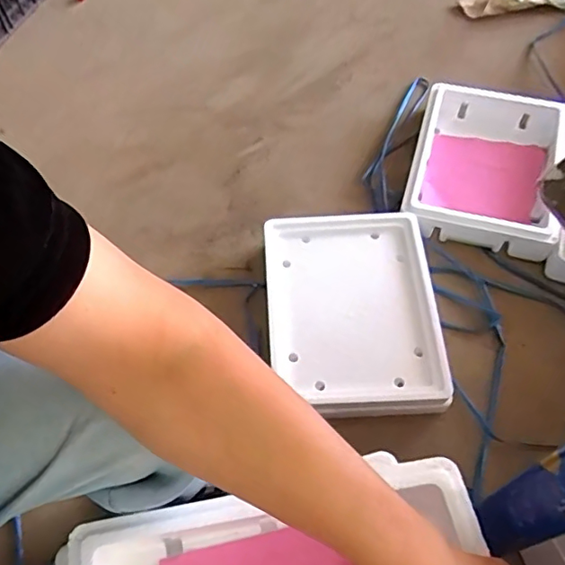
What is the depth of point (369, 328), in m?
0.850
